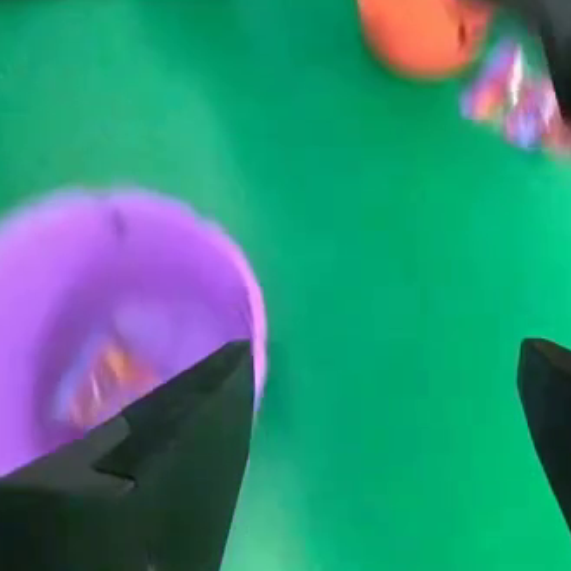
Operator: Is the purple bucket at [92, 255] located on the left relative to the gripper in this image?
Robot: Yes
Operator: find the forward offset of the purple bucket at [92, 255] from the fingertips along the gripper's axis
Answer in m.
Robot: Estimated 0.247 metres.
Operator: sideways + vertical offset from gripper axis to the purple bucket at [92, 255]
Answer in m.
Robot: It's 0.174 metres to the left and 0.066 metres down.
